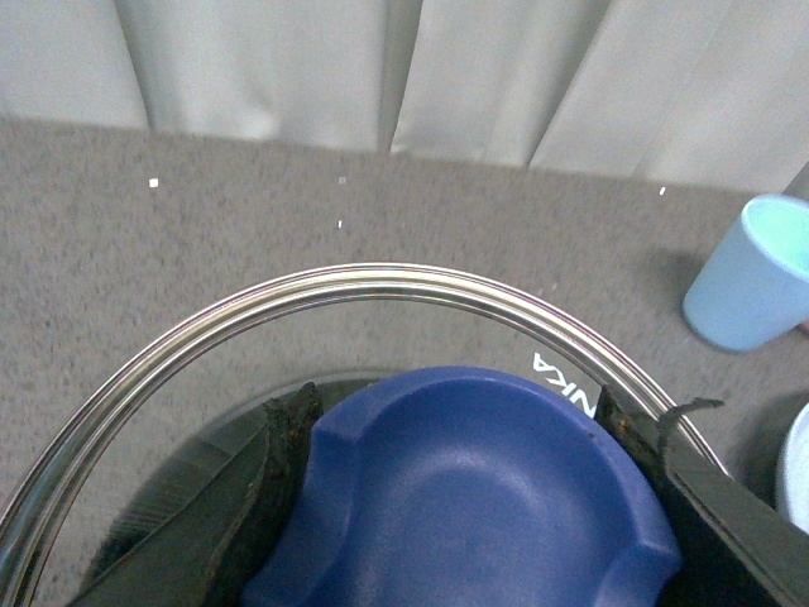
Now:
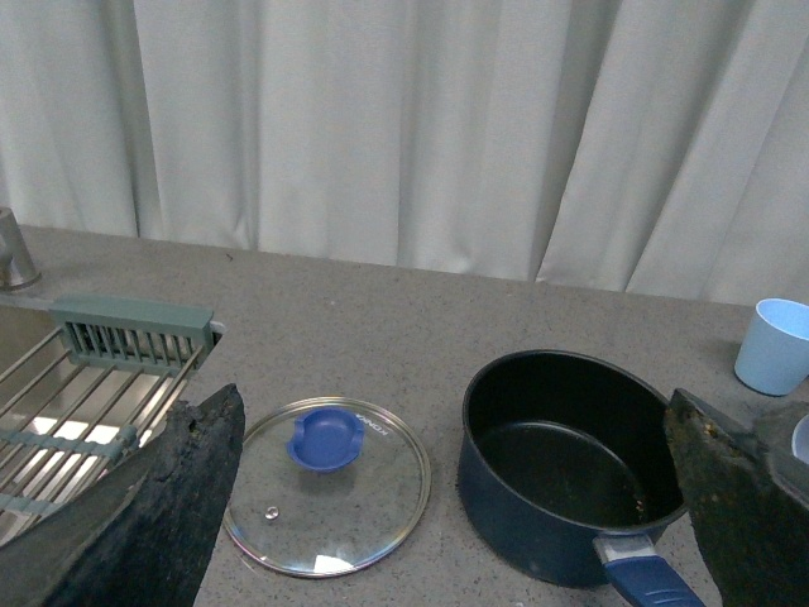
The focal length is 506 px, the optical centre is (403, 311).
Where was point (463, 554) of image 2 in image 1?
out of view
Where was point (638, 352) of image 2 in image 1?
[543, 282]
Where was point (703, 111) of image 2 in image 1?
out of view
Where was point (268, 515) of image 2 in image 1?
out of view
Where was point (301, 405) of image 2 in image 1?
out of view
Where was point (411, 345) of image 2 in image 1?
[135, 303]
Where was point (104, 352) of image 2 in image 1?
out of view
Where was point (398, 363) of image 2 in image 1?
[98, 349]
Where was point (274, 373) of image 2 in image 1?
out of view
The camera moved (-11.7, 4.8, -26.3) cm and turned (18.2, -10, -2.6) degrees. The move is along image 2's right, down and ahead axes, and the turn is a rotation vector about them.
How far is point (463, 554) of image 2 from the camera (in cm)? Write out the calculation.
Same point in image 1: out of view, so can't triangulate
Depth by eye ≈ 36.6 cm
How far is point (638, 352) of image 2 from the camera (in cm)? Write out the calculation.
Same point in image 1: (543, 282)
Lens distortion: small
Corrected for the turn = (543, 282) rotated by (-18.2, 10, 2.6) degrees = (649, 459)
Parallax in y = 459 − 352 = 107 px
Pixels from centre = 459 − 311 = 148 px
Depth = (focal length × move down − pixels from centre × move ahead) ÷ parallax = (506 × 4.8 − 148 × (-26.3)) ÷ 107 = (2428.8 − (-3892.4)) ÷ 107 = 6321.2 ÷ 107 = 59.1 cm
